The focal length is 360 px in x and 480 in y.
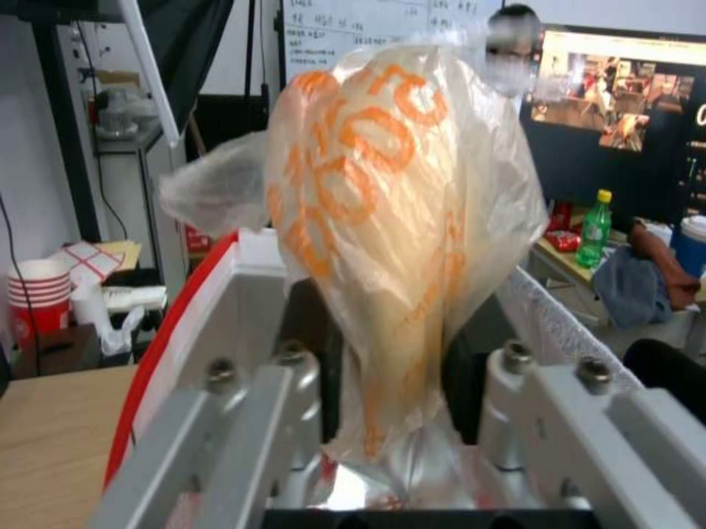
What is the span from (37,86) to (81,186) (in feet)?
0.725

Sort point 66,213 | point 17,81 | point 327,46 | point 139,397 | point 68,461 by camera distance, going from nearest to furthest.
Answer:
point 139,397 → point 68,461 → point 17,81 → point 66,213 → point 327,46

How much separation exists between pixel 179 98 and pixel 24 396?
63.8 centimetres

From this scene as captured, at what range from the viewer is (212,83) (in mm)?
2339

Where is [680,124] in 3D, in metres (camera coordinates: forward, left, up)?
(1.117, -1.021, 0.330)

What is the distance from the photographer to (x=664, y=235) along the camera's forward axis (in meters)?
1.041

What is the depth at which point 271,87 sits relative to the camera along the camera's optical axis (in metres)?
2.343

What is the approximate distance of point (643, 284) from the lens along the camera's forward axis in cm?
93.5

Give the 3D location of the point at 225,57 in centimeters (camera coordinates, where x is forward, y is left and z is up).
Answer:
(229.7, 83.3, 100.2)

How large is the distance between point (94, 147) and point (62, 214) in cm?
42.4

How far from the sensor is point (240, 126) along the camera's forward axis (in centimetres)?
242.8

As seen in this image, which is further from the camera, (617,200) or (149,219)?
(149,219)

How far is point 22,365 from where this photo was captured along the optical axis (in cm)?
77.0

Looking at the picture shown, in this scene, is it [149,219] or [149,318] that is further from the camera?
[149,219]

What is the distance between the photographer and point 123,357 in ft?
3.011

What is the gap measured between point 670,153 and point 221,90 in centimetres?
232.1

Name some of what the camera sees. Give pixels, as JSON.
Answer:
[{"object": "plastic-wrapped tan ball", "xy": [398, 220]}]

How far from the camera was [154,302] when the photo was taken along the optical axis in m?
1.045
